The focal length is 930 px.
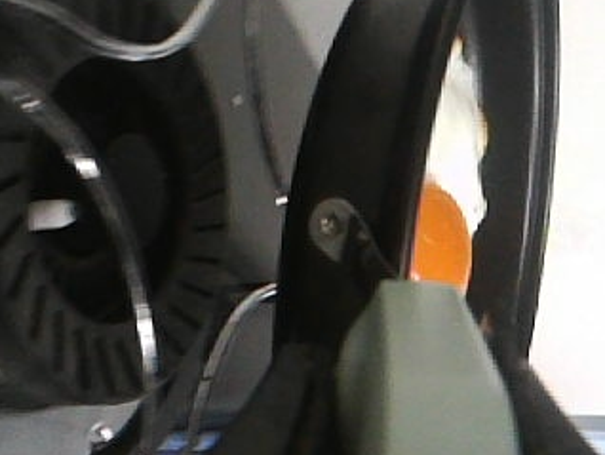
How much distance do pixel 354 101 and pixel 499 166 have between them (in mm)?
123

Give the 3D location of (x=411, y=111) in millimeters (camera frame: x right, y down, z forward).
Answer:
(19, -20, 159)

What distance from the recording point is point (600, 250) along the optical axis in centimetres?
79.4

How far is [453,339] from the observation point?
0.104 metres

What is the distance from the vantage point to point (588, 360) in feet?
3.293

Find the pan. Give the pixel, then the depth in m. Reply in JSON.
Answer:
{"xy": [510, 79], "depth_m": 0.262}

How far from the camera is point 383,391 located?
3.74 inches

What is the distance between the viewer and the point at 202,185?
0.931 feet

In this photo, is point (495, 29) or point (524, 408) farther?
point (495, 29)

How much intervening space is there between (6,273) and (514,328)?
15.2cm

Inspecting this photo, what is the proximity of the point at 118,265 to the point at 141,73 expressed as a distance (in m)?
0.052

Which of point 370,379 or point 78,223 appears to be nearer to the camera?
point 370,379

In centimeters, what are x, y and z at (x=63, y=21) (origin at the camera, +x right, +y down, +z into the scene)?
(-5.6, -4.8, 22.8)

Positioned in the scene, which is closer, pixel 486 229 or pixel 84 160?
pixel 84 160

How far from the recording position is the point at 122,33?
0.250 meters

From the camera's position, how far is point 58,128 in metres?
0.215

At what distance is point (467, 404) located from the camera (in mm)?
92
